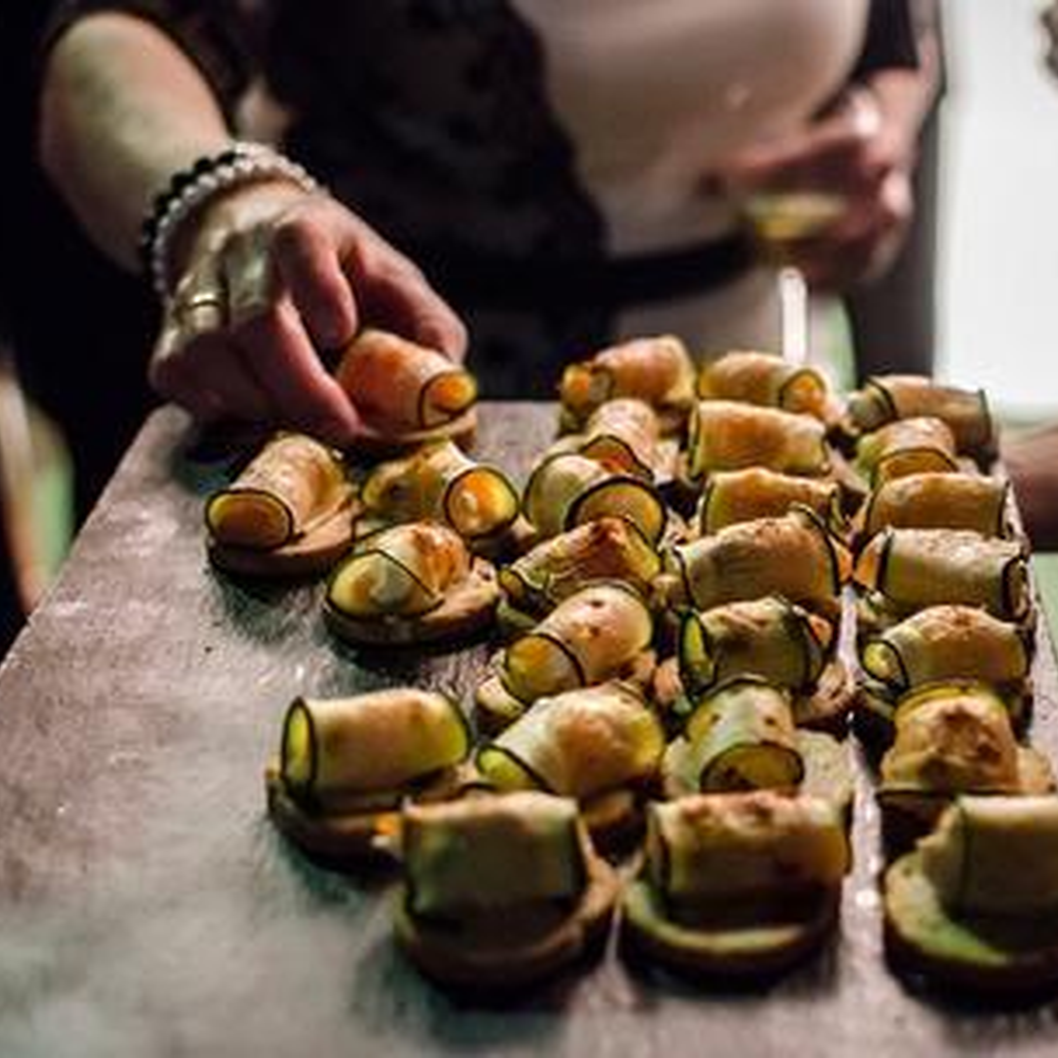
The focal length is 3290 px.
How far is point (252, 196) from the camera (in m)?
1.086
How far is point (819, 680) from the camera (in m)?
0.908
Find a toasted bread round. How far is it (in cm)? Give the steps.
Pixel: (509, 941)
Endpoints: (408, 958), (610, 917)
Apparent span = sqrt((610 - 408)**2 + (958 - 917)**2) = 206 px
Physical span ~ 5.0 cm
Distance = focal length * physical span / apparent span = 3290 * 5.0 / 206 = 79.9 cm
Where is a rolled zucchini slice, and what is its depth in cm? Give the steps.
Pixel: (743, 847)
Endpoints: (649, 854), (847, 843)
Apparent span = sqrt((847 - 649)**2 + (854 - 843)**2) = 198 px
Physical span ~ 4.9 cm
Distance = focal length * physical span / apparent span = 3290 * 4.9 / 198 = 81.4 cm
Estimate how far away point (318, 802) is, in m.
0.846
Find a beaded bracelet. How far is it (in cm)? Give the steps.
Pixel: (203, 193)
Endpoints: (137, 248), (276, 151)
Apparent span = sqrt((276 - 137)**2 + (248 - 151)**2) = 169 px
Physical span ~ 5.7 cm
Distance = focal length * physical span / apparent span = 3290 * 5.7 / 169 = 111.0 cm
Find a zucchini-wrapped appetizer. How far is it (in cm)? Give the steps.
Pixel: (499, 892)
Endpoints: (395, 903), (617, 882)
Apparent span = sqrt((617 - 395)**2 + (903 - 882)**2) = 223 px
Physical span ~ 5.5 cm
Distance = focal length * physical span / apparent span = 3290 * 5.5 / 223 = 81.1 cm
